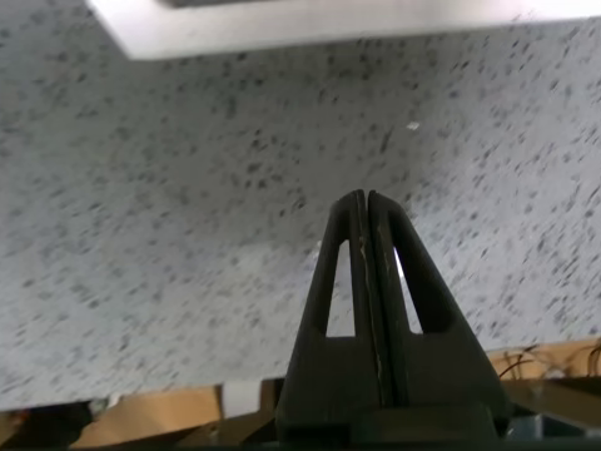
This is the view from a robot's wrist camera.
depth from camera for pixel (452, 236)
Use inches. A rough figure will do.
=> I'd estimate 6 inches.
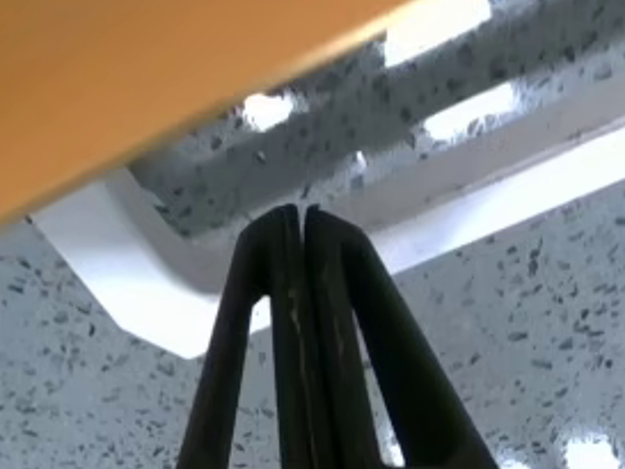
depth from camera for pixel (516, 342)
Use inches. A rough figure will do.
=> I'd estimate 8 inches.
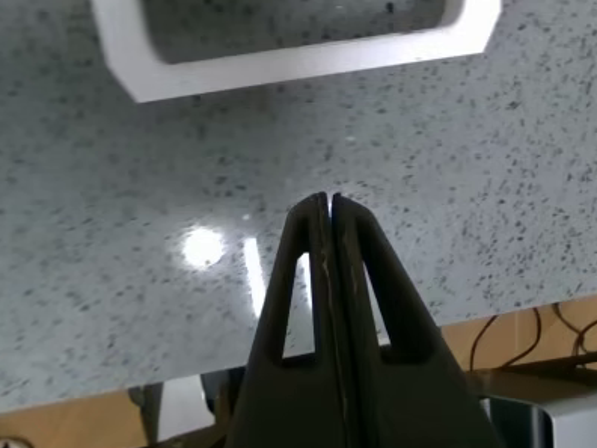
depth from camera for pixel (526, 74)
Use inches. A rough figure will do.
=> I'd estimate 9 inches.
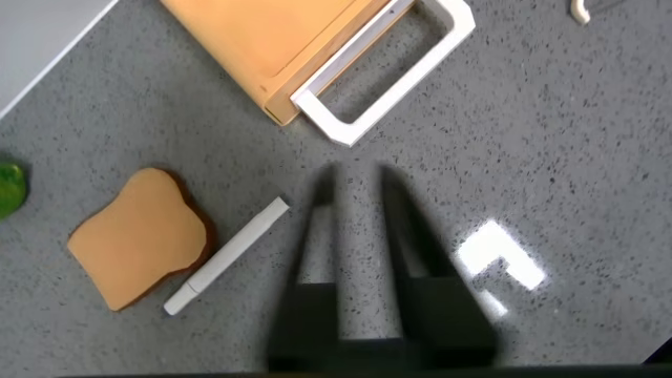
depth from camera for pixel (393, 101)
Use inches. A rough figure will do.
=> I'd estimate 10 inches.
